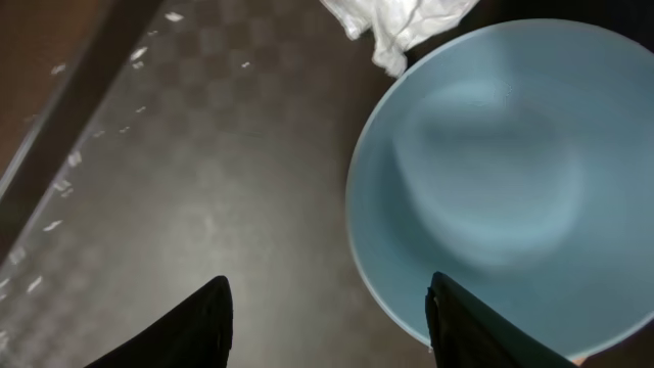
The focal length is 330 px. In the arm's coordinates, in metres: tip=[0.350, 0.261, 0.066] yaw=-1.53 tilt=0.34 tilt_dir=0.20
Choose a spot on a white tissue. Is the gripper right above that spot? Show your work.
White tissue: at (405, 20)
Spot straight below the gripper: (332, 237)
Offset right in the picture ≈ 0.031 m
Offset up in the picture ≈ 0.099 m
Picture right, in the arm's axes = (cos(yaw), sin(yaw)) = (cos(-1.53), sin(-1.53)) = (0.041, -0.999)
Picture up, in the arm's axes = (-sin(yaw), cos(yaw)) = (0.999, 0.041)
Move = offset right × picture right + offset up × picture up = 0.031 × (0.041, -0.999) + 0.099 × (0.999, 0.041) = (0.100, -0.027) m
New position = tip + move = (0.350, 0.261) + (0.100, -0.027) = (0.450, 0.234) m
Length of the move = √(0.100² + (-0.027)²) = 0.104 m
Lined up (within 0.02 m)? 0.104 ≥ 0.02, so no
